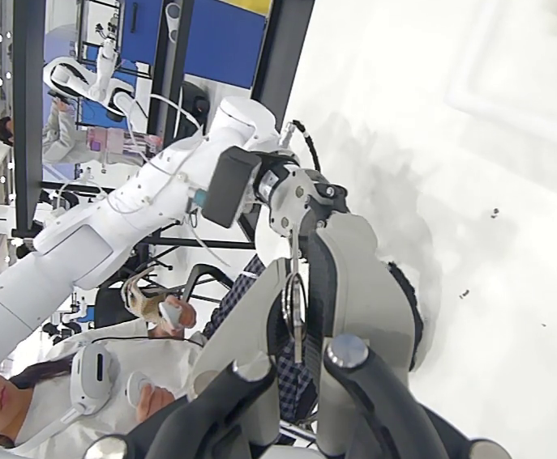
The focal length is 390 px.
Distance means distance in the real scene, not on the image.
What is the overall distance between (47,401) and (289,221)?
0.742 m

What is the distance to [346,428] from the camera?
0.263 ft

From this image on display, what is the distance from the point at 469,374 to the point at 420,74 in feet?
1.073

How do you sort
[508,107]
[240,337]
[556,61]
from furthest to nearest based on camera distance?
[508,107] > [556,61] > [240,337]

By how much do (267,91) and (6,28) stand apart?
6.056 meters

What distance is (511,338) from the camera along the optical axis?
31.3 cm

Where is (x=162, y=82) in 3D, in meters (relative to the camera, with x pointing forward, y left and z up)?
(1.273, 0.370, 0.466)

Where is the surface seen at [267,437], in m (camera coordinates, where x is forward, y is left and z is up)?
(0.085, 0.003, -0.047)

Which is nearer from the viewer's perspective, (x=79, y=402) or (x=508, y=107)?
(x=508, y=107)

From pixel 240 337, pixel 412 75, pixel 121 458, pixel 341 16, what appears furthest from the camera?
pixel 341 16

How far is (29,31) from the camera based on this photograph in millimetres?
949

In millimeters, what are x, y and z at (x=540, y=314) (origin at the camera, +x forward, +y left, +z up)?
(292, -213, -68)

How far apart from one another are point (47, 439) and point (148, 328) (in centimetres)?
32.3

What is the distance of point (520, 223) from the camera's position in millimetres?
314

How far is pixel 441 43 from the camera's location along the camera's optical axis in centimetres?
40.4

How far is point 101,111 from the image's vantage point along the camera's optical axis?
3290mm

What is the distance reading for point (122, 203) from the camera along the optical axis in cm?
55.4

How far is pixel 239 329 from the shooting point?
0.101m

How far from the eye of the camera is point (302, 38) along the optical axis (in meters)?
1.132

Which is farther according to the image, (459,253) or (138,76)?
(138,76)

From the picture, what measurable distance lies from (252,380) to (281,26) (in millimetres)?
1378

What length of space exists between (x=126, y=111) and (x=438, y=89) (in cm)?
297.1

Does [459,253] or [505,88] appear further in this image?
[459,253]
